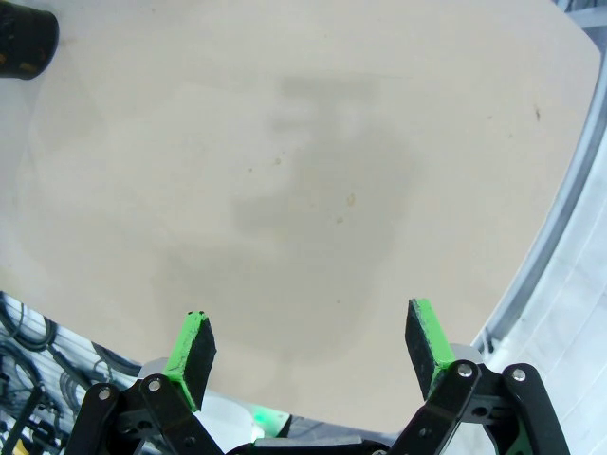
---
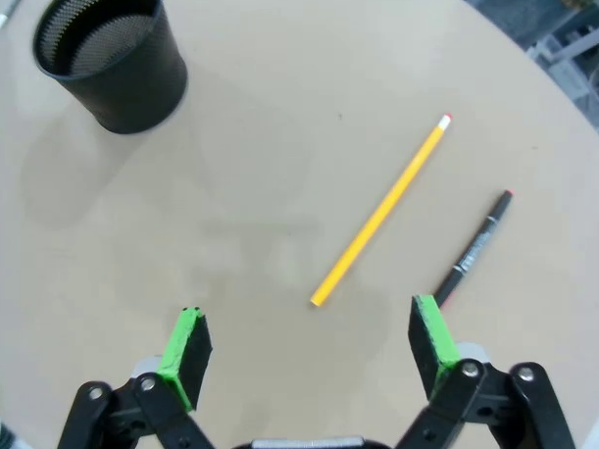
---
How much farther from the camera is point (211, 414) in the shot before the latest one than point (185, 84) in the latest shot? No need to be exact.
12 inches.
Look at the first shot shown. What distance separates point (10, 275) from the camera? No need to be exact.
Approx. 13 inches.
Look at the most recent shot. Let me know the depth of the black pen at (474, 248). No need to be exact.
Approx. 10 inches.
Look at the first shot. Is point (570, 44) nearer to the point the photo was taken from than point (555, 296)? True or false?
True.
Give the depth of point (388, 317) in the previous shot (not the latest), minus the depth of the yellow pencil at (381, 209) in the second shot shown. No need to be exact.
5 inches.
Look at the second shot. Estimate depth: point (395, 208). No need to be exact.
Approx. 10 inches.
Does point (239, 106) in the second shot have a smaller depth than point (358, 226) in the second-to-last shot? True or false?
True.
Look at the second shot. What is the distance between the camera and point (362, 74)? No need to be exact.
Approx. 10 inches.
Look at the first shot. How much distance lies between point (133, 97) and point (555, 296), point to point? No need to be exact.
Approx. 59 inches.
